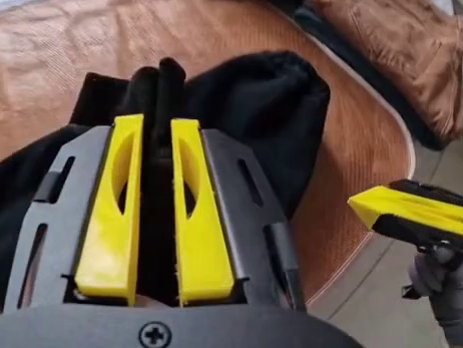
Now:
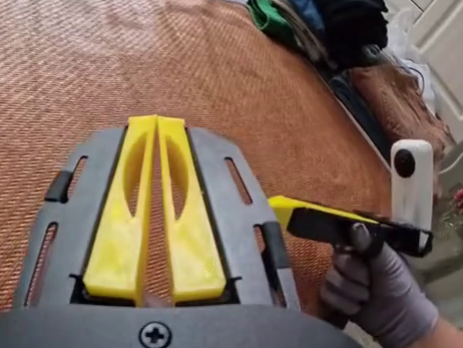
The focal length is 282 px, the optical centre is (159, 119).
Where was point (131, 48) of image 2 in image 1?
[31, 97]
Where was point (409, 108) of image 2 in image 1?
[404, 17]
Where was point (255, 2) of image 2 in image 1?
out of view
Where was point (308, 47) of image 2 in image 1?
out of view
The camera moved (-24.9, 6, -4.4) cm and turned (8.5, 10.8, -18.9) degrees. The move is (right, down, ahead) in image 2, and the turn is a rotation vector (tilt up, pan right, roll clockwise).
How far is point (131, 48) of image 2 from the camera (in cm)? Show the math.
In image 1: (31, 97)
Lens distortion: too large to triangulate
Estimated depth ≈ 46.5 cm
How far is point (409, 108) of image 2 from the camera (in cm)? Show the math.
In image 1: (404, 17)
Lens distortion: too large to triangulate
Estimated depth ≈ 68.1 cm
